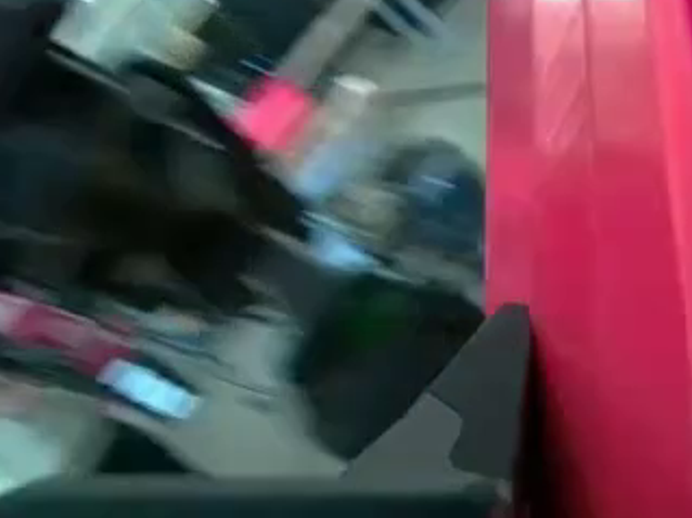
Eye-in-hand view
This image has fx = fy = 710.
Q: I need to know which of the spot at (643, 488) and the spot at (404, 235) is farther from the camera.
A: The spot at (404, 235)
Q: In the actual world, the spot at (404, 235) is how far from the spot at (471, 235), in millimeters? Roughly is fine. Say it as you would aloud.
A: Two hundred forty-two millimetres
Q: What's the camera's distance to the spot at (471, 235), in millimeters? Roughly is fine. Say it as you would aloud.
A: Two thousand four hundred seventy-eight millimetres
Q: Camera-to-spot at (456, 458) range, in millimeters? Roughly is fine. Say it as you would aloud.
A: Sixty-two millimetres
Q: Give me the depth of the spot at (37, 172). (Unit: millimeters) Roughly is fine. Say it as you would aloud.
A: One hundred seventy-six millimetres
